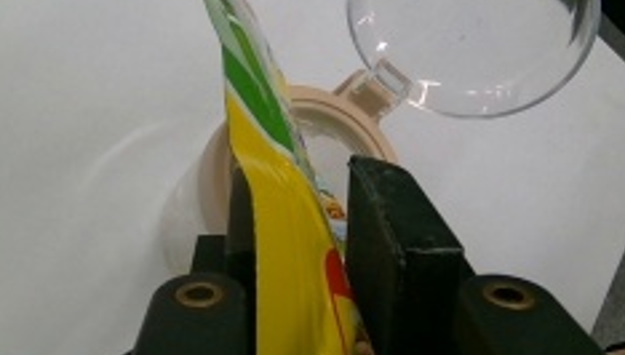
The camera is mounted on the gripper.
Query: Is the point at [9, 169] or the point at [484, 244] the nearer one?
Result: point at [9, 169]
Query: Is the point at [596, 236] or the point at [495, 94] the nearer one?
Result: point at [495, 94]
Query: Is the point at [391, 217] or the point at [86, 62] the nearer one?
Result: point at [391, 217]
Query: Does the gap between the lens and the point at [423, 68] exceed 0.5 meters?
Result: Nope
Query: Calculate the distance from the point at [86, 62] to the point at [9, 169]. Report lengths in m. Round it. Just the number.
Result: 0.07
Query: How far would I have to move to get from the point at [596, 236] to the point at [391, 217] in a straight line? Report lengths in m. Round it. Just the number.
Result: 0.36
